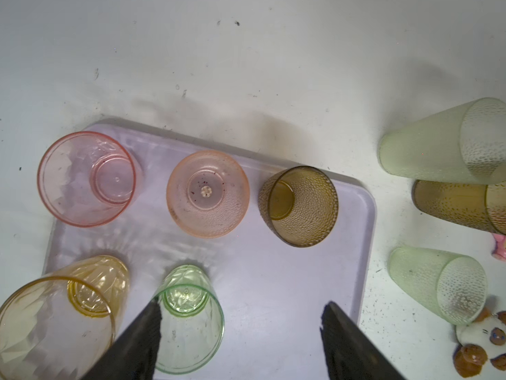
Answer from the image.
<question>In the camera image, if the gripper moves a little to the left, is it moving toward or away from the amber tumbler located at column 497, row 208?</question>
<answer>away from</answer>
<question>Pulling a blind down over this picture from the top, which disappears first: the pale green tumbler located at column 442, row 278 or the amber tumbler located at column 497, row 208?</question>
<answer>the amber tumbler</answer>
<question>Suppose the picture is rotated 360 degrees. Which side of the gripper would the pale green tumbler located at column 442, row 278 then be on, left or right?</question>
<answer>right</answer>
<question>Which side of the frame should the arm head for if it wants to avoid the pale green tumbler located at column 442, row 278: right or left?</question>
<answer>left</answer>
